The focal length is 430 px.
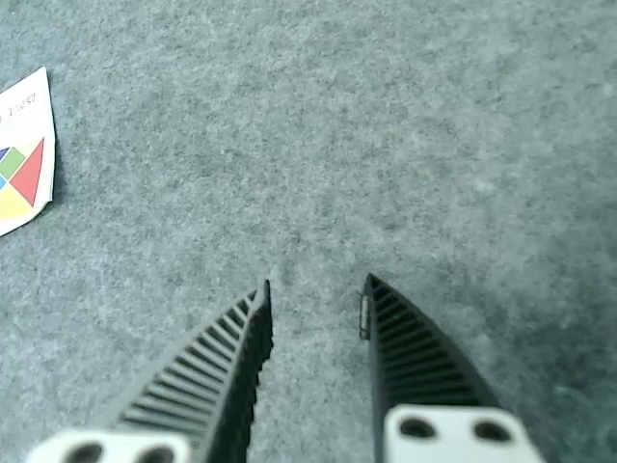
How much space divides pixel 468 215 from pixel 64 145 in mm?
213

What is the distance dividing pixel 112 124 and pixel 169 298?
106 mm

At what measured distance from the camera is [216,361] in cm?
9.5

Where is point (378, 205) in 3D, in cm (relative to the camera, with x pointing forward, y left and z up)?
(17.6, -2.8, 1.2)

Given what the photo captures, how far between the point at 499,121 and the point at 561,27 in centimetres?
4.9

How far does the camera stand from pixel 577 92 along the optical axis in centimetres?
16.5

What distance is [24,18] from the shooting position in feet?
0.952

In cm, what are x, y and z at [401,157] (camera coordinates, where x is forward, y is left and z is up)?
(17.9, -3.8, 3.2)

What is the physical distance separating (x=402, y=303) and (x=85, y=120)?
21.2 cm

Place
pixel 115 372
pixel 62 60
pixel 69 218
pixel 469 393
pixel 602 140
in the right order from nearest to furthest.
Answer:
1. pixel 469 393
2. pixel 602 140
3. pixel 115 372
4. pixel 69 218
5. pixel 62 60

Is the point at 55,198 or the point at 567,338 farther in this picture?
the point at 55,198

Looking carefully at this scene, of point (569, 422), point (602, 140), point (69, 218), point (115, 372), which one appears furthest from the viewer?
point (69, 218)

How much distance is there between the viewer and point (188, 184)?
0.208 m

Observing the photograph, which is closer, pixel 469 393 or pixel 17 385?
pixel 469 393

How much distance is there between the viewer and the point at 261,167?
198 millimetres

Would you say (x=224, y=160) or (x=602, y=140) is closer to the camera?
(x=602, y=140)

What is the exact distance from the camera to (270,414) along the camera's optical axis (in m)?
0.164

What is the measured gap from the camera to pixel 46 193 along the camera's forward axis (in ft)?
0.754

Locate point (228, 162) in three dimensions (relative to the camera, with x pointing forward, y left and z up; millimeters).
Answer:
(205, 38, 34)

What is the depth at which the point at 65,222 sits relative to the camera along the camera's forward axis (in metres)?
0.224

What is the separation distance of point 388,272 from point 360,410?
0.166ft

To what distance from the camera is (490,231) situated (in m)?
0.160
